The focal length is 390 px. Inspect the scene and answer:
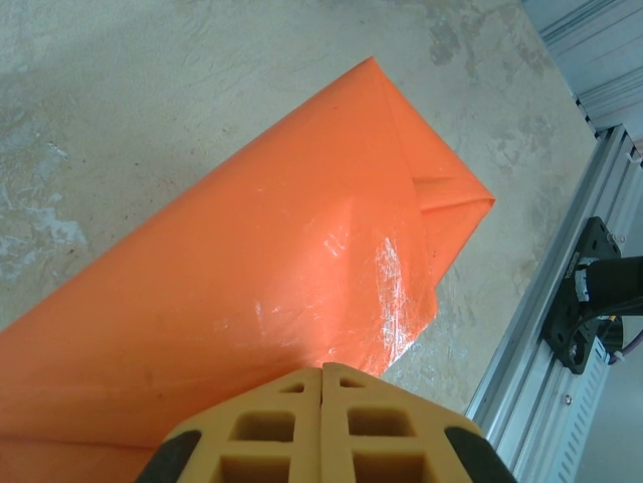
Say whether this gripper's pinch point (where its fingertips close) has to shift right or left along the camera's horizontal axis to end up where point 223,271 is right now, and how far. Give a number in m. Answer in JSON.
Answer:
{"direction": "left", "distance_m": 0.022}

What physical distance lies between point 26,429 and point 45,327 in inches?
0.78

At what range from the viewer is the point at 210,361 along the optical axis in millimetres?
86

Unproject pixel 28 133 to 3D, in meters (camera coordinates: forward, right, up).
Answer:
(0.204, -0.152, 0.055)

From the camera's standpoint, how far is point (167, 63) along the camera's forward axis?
0.248 meters

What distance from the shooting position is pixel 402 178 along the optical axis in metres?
0.114

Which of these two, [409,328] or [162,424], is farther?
[409,328]

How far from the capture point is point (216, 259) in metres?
0.089

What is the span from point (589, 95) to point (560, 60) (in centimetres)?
7.0

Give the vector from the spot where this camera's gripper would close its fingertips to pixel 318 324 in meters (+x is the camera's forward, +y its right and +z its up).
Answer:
(0.003, 0.000, 0.013)

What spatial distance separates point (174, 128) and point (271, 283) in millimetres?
189

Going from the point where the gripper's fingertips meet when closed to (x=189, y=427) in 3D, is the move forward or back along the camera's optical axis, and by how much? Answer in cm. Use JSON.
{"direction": "back", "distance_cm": 2.9}

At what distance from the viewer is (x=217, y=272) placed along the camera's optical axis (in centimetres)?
8.8

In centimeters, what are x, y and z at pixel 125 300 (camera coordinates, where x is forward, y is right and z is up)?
(8.2, -4.1, -1.3)

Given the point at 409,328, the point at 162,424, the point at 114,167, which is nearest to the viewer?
the point at 162,424

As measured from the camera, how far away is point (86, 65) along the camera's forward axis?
0.734 ft

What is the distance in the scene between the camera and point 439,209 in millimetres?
124

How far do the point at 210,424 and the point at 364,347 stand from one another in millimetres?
48

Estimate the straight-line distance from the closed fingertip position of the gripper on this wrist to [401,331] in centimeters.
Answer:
2.8

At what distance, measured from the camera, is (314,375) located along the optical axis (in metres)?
0.084

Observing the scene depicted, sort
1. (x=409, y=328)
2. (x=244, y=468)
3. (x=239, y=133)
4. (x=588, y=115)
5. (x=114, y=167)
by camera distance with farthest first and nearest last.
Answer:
1. (x=588, y=115)
2. (x=239, y=133)
3. (x=114, y=167)
4. (x=409, y=328)
5. (x=244, y=468)

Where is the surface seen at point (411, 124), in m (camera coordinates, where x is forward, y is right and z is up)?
(0.128, 0.031, 0.037)

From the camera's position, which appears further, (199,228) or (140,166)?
(140,166)

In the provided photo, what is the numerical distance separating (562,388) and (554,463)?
0.072 m

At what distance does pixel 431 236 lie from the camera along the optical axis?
4.75 inches

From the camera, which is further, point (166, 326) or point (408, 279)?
point (408, 279)

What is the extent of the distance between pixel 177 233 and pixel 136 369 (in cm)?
3.0
